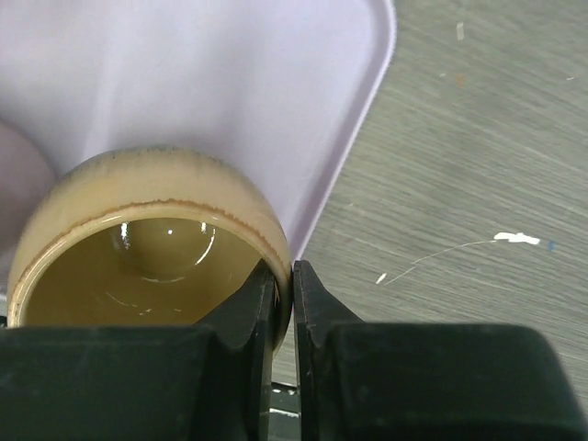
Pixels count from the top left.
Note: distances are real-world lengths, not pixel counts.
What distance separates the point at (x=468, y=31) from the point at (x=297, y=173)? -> Approx. 11.5 cm
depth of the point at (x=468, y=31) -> Approx. 18.5 cm
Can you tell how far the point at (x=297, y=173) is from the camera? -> Approx. 19.8 cm
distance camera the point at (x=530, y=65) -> Approx. 19.4 cm
